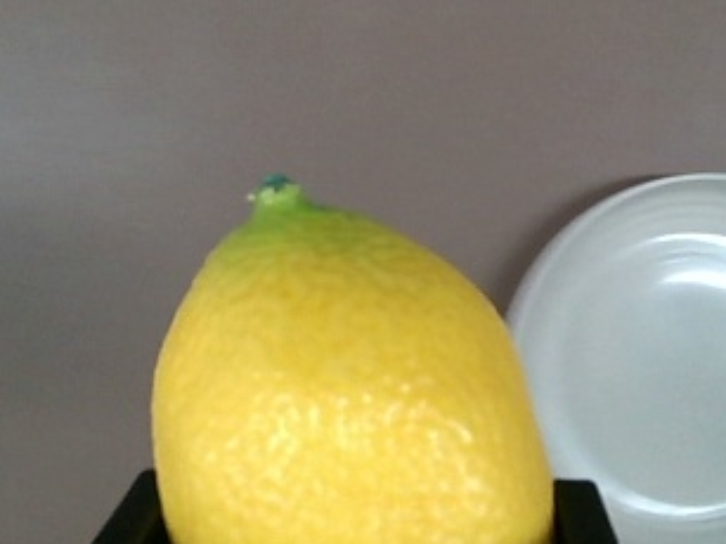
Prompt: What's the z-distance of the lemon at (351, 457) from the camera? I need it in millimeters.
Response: About 135 mm from the camera.

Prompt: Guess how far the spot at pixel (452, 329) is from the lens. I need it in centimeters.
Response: Depth: 14.8 cm.

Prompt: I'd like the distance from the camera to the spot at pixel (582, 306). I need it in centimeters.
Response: About 44.9 cm.

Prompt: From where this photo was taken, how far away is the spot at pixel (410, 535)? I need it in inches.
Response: Somewhere near 5.3 in.

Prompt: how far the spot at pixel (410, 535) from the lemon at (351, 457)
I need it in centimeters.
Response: They're about 1.4 cm apart.

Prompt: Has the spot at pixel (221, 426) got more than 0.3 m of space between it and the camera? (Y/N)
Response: N.

